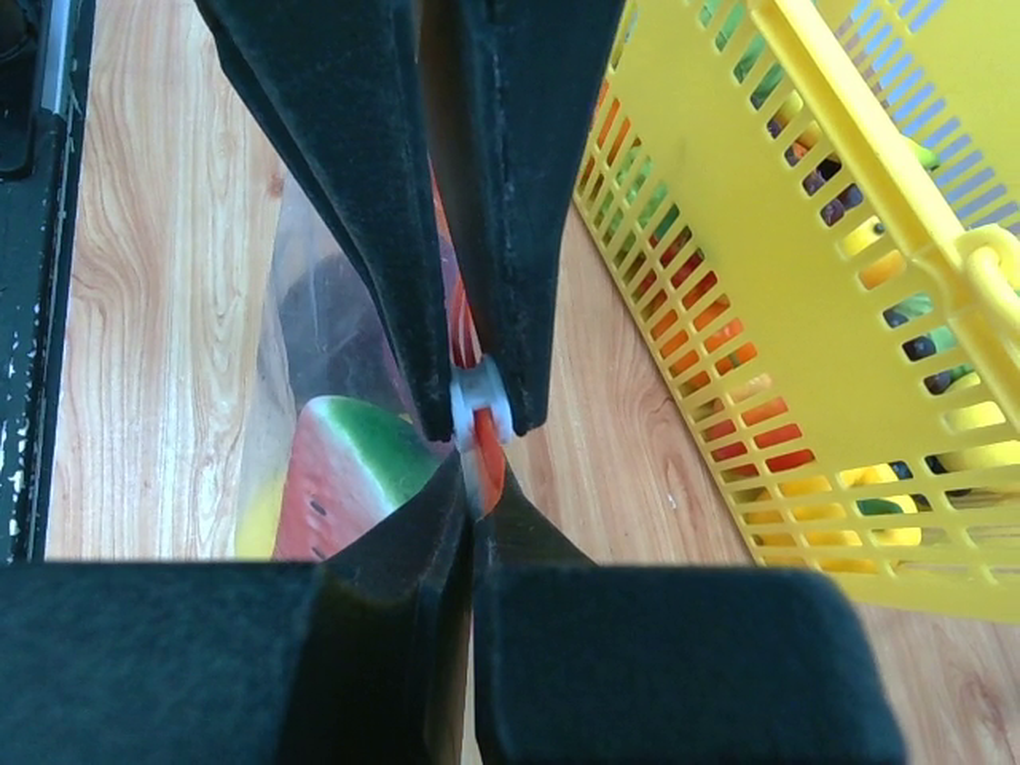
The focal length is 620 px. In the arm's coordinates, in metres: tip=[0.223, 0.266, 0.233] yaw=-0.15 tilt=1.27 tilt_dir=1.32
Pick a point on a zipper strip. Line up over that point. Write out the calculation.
Zipper strip: pixel (486, 455)
Where the gripper would land: (375, 557)
Gap right in the picture ≈ -0.008 m (measured in the arm's xy plane; from this camera angle, the point appears right of the landing spot)
Gap up in the picture ≈ -0.008 m (measured in the arm's xy plane; from this camera angle, the point appears above the landing spot)
Picture right, in the arm's axes = (cos(yaw), sin(yaw)) = (cos(-0.15), sin(-0.15)) = (0.989, -0.149)
Picture up, in the arm's axes = (-sin(yaw), cos(yaw)) = (0.149, 0.989)
Move = gap right × picture right + gap up × picture up = -0.008 × (0.989, -0.149) + (-0.008) × (0.149, 0.989) = (-0.009, -0.007) m
Target = tip + move = (0.223, 0.266) + (-0.009, -0.007) = (0.214, 0.259) m
Distance to move = √((-0.009)² + (-0.007)²) = 0.011 m
Lined up before moving (within 0.02 m)? 0.011 < 0.02, so yes
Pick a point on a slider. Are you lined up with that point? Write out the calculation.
Slider: pixel (474, 399)
Where the gripper would land: (375, 557)
Gap right in the picture ≈ -0.014 m (measured in the arm's xy plane; from this camera angle, the point appears right of the landing spot)
Gap up in the picture ≈ -0.003 m
Picture right, in the arm's axes = (cos(yaw), sin(yaw)) = (cos(-0.15), sin(-0.15)) = (0.989, -0.149)
Picture up, in the arm's axes = (-sin(yaw), cos(yaw)) = (0.149, 0.989)
Move = gap right × picture right + gap up × picture up = -0.014 × (0.989, -0.149) + (-0.003) × (0.149, 0.989) = (-0.014, -0.001) m
Target = tip + move = (0.223, 0.266) + (-0.014, -0.001) = (0.209, 0.265) m
Distance to move = √((-0.014)² + (-0.001)²) = 0.014 m
Lined up (within 0.02 m)? 0.014 < 0.02, so yes
